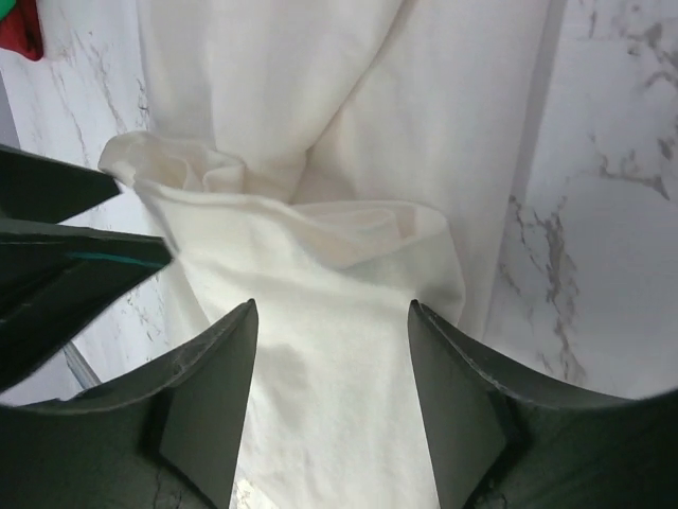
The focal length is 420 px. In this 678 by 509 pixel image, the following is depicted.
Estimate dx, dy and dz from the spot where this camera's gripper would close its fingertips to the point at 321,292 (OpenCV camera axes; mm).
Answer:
(-5, -6, 23)

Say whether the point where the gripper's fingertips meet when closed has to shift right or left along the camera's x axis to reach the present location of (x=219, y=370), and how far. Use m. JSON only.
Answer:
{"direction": "left", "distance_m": 0.027}

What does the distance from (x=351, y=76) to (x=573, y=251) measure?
0.092m

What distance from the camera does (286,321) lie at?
0.617ft

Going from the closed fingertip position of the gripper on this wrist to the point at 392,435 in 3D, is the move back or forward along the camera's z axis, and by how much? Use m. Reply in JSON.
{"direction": "forward", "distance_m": 0.021}

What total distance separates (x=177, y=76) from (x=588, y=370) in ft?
0.677

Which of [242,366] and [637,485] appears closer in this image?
[637,485]

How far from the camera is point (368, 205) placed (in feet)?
0.501

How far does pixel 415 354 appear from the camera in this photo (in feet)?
0.452

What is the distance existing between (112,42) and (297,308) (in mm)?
238

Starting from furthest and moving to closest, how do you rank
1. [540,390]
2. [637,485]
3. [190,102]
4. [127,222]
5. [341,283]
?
[127,222], [190,102], [341,283], [540,390], [637,485]

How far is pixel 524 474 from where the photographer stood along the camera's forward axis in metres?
0.061

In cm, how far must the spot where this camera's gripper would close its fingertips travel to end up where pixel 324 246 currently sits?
2.5

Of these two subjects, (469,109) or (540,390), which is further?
(469,109)

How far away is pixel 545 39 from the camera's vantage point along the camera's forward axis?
10.8cm

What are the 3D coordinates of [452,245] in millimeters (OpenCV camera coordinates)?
(39, -3, 139)

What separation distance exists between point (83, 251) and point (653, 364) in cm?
19.1

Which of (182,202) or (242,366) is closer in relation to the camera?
(242,366)

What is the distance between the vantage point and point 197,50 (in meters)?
0.182

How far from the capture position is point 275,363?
0.200 metres

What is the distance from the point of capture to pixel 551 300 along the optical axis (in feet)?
0.414

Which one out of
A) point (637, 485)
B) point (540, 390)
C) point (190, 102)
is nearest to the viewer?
point (637, 485)

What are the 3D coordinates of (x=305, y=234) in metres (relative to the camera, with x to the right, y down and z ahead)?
(-0.012, -0.008, 0.158)

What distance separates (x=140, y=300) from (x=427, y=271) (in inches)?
12.92

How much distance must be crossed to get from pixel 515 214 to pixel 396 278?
0.152 ft

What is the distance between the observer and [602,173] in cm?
10.8

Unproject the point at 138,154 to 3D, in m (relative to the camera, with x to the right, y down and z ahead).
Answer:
(-0.101, -0.051, 0.208)
